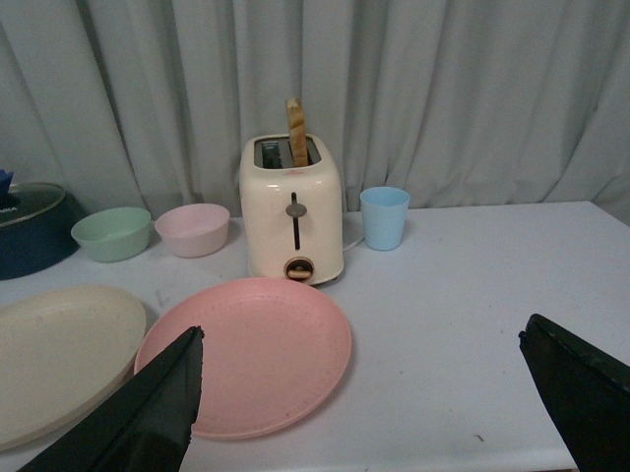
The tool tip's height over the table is 27 cm.
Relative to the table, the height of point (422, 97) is 22 cm.
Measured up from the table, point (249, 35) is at 32 cm.
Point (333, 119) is 19 cm above the table.
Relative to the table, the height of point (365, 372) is 0 cm.
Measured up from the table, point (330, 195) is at 14 cm.
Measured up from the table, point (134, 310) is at 2 cm.
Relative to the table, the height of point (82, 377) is 0 cm.
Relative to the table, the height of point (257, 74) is 26 cm.
